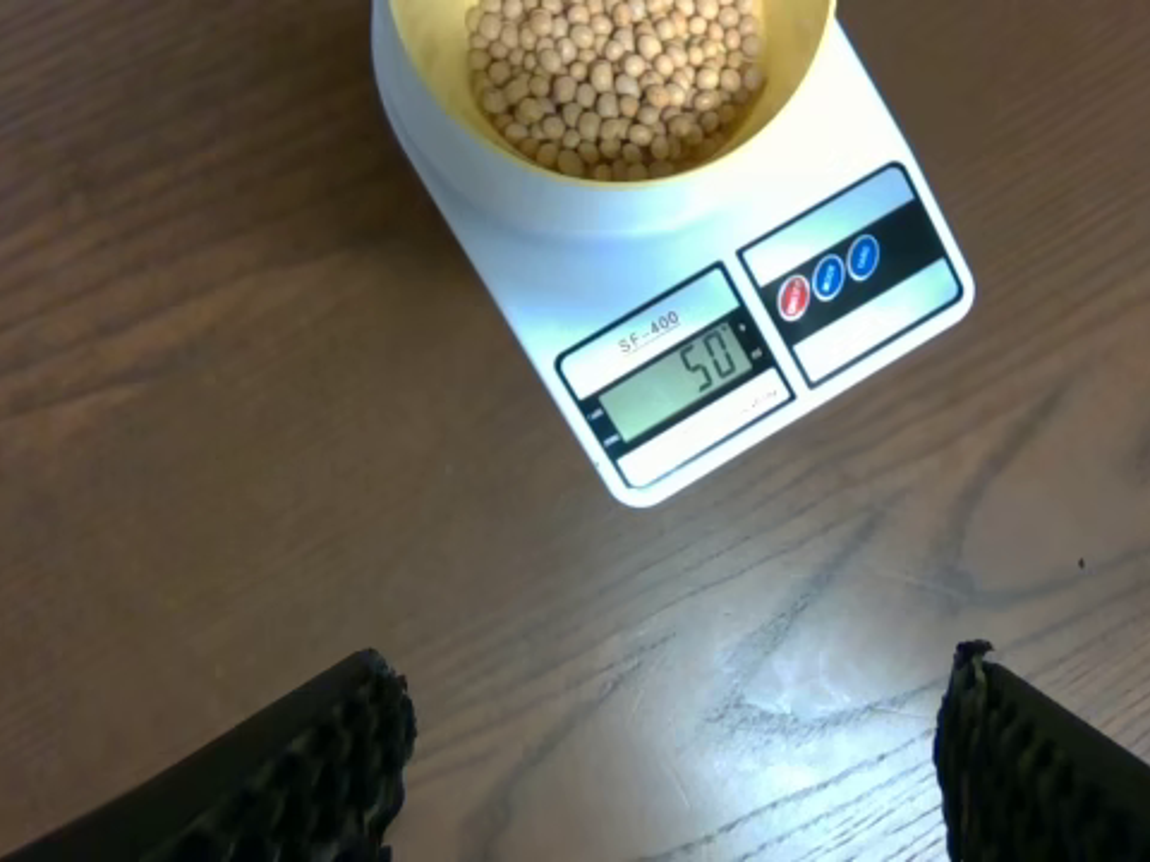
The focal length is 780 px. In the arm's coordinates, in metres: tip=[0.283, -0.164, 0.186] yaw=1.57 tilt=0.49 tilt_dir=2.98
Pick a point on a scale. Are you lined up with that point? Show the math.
Scale: at (715, 290)
Where the gripper would land: (634, 536)
Offset right in the picture ~ 0.026 m
Offset up in the picture ~ 0.087 m
Picture right, in the arm's axes = (cos(yaw), sin(yaw)) = (cos(1.57), sin(1.57)) = (0.001, 1.000)
Picture up, in the arm's axes = (-sin(yaw), cos(yaw)) = (-1.000, 0.001)
Move = offset right * picture right + offset up * picture up = 0.026 * (0.001, 1.000) + 0.087 * (-1.000, 0.001) = (-0.087, 0.026) m
Target = tip + move = (0.283, -0.164) + (-0.087, 0.026) = (0.196, -0.138) m
Distance to move = sqrt((-0.087)**2 + 0.026**2) = 0.091 m
Lined up (within 0.02 m)? 0.091 >= 0.02, so no
